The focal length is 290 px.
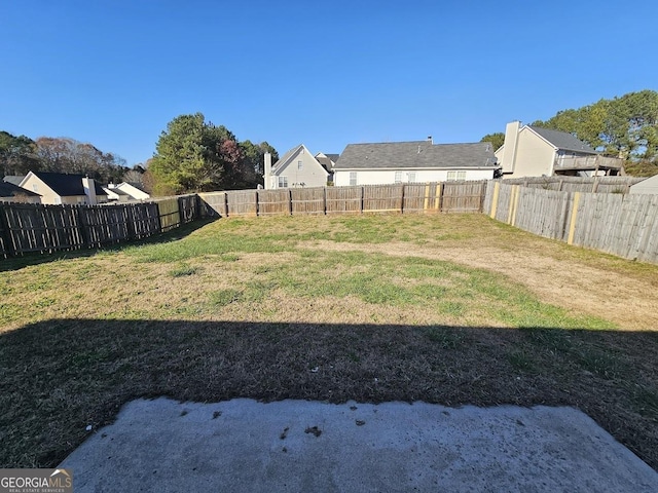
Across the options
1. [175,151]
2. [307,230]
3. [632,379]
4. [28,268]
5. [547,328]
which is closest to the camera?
[632,379]

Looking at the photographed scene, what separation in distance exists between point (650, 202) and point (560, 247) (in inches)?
85.7

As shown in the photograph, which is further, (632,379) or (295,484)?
(632,379)

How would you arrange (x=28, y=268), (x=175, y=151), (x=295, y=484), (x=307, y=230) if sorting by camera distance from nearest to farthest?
(x=295, y=484) < (x=28, y=268) < (x=307, y=230) < (x=175, y=151)

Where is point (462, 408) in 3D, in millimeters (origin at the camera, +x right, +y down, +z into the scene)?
(1106, 1345, 2441)

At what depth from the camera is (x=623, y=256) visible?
23.0 ft

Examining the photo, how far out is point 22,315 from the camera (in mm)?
4285

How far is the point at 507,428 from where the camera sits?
222 cm

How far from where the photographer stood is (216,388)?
8.84 ft

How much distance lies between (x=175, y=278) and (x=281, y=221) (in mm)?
9924

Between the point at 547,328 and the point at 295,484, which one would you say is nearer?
the point at 295,484

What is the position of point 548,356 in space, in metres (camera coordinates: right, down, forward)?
(2.39, 1.20, 3.20)

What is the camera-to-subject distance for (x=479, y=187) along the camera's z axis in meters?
15.4

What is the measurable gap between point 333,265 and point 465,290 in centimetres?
292

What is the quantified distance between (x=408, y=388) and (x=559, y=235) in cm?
894

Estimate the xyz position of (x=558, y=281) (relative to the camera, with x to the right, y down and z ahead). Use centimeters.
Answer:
(442, 68, 566)

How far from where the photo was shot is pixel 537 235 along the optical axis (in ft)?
32.1

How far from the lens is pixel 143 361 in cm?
317

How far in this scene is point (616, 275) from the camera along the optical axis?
5.96m

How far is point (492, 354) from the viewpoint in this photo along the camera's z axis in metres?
3.23

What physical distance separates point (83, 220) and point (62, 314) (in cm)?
682

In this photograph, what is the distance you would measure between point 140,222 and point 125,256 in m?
4.34

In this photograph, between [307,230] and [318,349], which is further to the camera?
[307,230]
